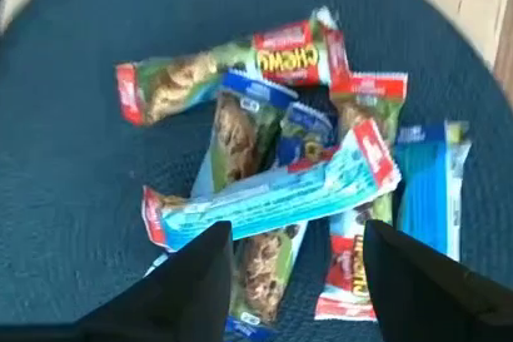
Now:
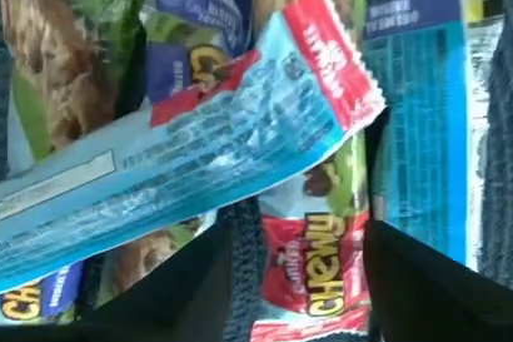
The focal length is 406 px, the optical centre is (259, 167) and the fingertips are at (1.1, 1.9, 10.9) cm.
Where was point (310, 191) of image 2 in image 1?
[359, 222]
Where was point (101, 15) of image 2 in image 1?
[261, 121]
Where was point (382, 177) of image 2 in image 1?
[400, 221]
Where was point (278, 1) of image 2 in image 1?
[351, 123]
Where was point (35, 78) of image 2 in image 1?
[225, 147]
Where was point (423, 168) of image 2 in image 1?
[423, 217]
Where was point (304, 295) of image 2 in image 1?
[350, 280]
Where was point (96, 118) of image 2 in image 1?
[249, 171]
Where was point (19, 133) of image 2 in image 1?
[208, 174]
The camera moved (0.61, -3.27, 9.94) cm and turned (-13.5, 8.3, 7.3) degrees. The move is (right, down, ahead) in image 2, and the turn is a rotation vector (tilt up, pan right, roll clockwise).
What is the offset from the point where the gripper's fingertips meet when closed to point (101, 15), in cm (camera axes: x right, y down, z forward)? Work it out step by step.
In image 1: (261, 121)
Lens distortion: small
Corrected for the turn = (261, 121) rotated by (13.5, -8.3, -7.3) degrees = (187, 23)
Shift in x = 187 - 101 = 86 px
Pixels from centre = 187 - 259 = -72 px
Depth = (focal length · move right - pixels from centre · move ahead) / shift = (406 · 0.61 - (-72) · 9.94) / 86 = (247.66 - (-715.68)) / 86 = 963.34 / 86 = 11.2 cm
Right of the camera = (x - centre x) · depth / focal length = (101 - 259) · 11.2 / 406 = -4.4 cm
Down from the camera = (y - centre y) · depth / focal length = (15 - 167) · 11.2 / 406 = -4.2 cm
From the fingertips = (right, down, depth) - fingertips = (-4.4, -4.2, 11.2) - (1.1, 1.9, 10.9) = (-5.5, -6.1, 0.3) cm
If I closed now, would that point be between the fingertips? no
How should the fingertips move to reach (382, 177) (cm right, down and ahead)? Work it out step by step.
In image 1: (400, 221)
Lens distortion: small
Corrected for the turn = (400, 221) rotated by (13.5, -8.3, -7.3) degrees = (336, 111)
Shift in y = 111 - 177 = -66 px
Pixels from centre = 111 - 167 = -56 px
Depth = (focal length · move down - pixels from centre · move ahead) / shift = (406 · (-3.27) - (-56) · 9.94) / (-66) = (-1327.62 - (-556.64)) / (-66) = -770.98 / (-66) = 11.7 cm
Right of the camera = (x - centre x) · depth / focal length = (382 - 259) · 11.7 / 406 = 3.5 cm
Down from the camera = (y - centre y) · depth / focal length = (177 - 167) · 11.7 / 406 = 0.3 cm
From the fingertips = (right, down, depth) - fingertips = (3.5, 0.3, 11.7) - (1.1, 1.9, 10.9) = (2.4, -1.6, 0.8) cm
If I closed now, would that point be between the fingertips? maybe
